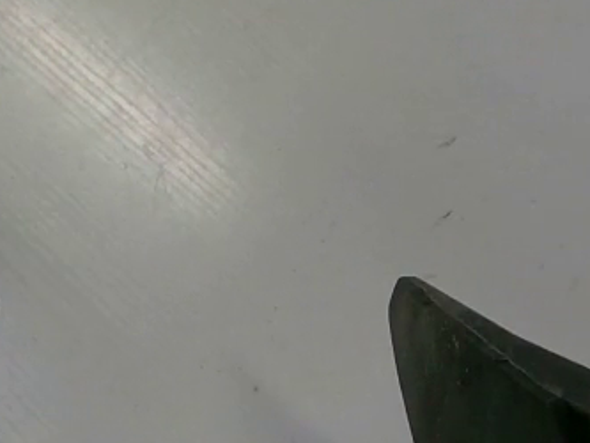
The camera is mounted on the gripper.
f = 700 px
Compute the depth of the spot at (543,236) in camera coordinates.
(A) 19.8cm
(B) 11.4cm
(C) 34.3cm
(C)
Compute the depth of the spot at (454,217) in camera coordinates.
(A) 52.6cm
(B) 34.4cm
(B)
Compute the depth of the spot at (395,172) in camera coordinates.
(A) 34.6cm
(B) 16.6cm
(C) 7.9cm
(A)
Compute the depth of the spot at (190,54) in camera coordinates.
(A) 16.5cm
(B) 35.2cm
(B)
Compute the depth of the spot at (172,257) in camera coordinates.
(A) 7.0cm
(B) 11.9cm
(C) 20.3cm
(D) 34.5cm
(D)
